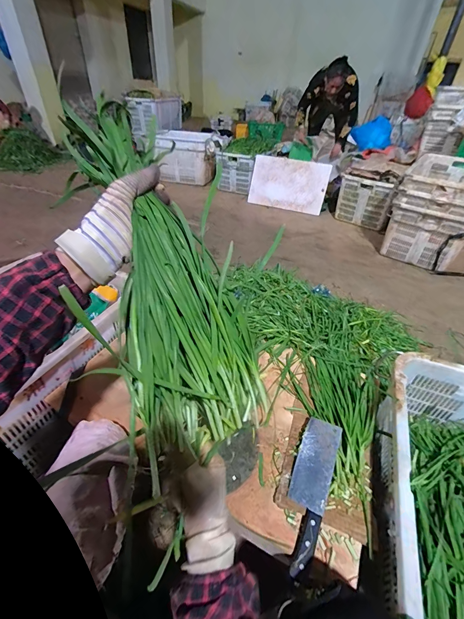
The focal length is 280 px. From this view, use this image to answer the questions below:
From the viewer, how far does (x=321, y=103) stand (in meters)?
2.165

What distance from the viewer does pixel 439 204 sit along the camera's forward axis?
1.406 metres

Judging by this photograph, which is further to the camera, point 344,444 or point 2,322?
point 344,444

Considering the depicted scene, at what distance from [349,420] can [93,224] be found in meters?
0.609

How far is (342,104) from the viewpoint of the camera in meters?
2.123

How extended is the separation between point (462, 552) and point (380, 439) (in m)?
0.238

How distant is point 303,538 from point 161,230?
533 millimetres

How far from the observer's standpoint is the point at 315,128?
242.6 centimetres

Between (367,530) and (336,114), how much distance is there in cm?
268.9

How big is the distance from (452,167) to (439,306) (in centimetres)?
93.4

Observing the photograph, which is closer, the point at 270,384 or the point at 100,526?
the point at 100,526

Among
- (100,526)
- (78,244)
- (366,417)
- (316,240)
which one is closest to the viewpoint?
(78,244)

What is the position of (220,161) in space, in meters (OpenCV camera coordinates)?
(-0.093, -1.218, 2.307)

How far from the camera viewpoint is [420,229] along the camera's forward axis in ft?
4.979

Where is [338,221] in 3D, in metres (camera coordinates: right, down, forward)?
(0.794, -0.660, 2.099)

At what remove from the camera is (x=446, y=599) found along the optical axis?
39.7 cm

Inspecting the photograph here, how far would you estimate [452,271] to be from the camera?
1.587 meters

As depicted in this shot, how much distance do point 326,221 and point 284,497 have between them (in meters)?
1.943

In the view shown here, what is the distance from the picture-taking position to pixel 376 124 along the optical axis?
2.193 meters

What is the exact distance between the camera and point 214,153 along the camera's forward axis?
2360mm

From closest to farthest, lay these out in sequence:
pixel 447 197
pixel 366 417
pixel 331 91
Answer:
pixel 366 417, pixel 447 197, pixel 331 91

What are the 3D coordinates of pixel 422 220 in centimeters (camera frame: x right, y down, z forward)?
(101.1, -47.3, 149.0)

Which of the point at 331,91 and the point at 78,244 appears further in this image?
the point at 331,91
